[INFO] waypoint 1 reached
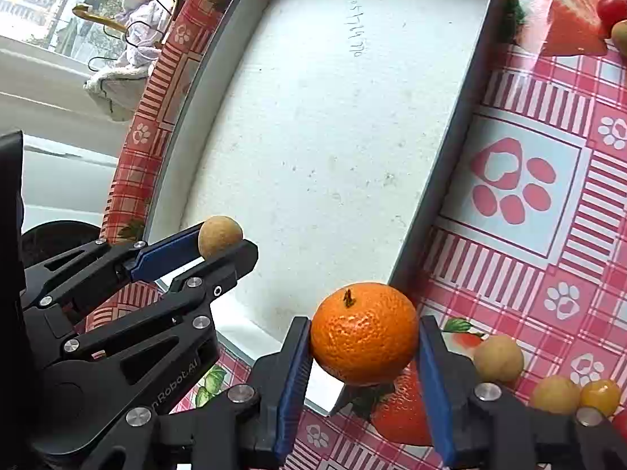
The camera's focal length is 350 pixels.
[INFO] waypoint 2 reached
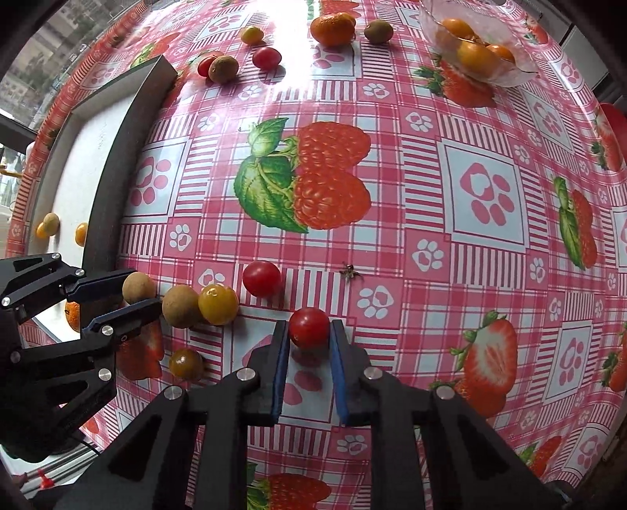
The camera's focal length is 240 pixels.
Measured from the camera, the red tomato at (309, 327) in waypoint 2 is 0.109 meters away.
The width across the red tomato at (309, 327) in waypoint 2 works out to 0.019 meters.
